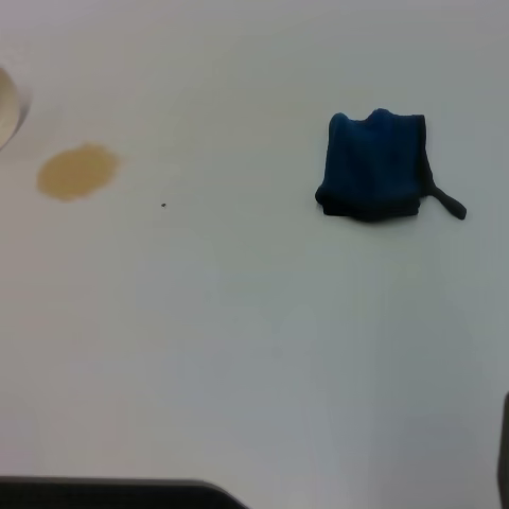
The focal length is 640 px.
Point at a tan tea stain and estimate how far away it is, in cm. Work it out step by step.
Location: (74, 174)
Endpoints: (37, 187), (117, 157)
Size in the image = √((117 - 37)² + (187 - 157)²) = 85 px
Actual size ≈ 7.7 cm
Depth = focal length × actual size / size in the image = 640 × 7.7 / 85 = 58.0 cm
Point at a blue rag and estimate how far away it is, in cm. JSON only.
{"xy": [378, 172], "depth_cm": 59.0}
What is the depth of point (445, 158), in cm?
61.6
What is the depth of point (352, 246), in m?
0.56
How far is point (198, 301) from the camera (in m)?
0.54
